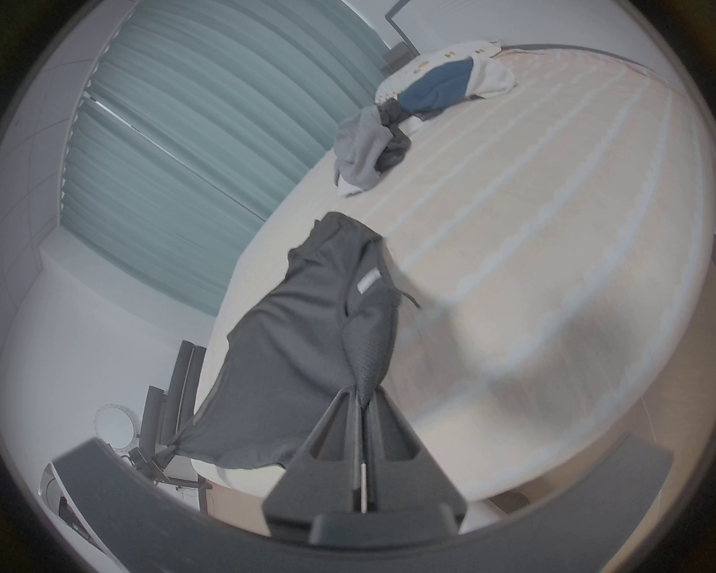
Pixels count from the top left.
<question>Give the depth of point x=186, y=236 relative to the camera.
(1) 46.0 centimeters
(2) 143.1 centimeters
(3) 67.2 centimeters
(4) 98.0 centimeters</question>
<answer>(2)</answer>
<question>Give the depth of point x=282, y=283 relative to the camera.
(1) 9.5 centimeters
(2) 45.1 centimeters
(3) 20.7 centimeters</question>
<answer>(2)</answer>
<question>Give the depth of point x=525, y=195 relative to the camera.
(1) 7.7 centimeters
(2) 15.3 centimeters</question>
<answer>(2)</answer>
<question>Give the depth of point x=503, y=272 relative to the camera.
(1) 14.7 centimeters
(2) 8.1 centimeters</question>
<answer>(1)</answer>
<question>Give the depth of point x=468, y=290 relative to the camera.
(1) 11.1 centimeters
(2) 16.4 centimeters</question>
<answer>(2)</answer>
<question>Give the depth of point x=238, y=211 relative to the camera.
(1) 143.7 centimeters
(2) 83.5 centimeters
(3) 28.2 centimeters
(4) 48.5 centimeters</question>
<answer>(1)</answer>
